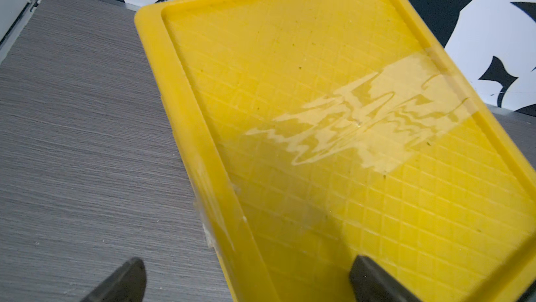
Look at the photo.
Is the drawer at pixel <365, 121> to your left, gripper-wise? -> no
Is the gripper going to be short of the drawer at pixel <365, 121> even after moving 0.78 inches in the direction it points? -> yes
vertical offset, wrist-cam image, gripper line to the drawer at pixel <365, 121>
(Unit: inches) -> up by 1.8 inches
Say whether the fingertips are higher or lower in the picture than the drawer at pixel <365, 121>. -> lower
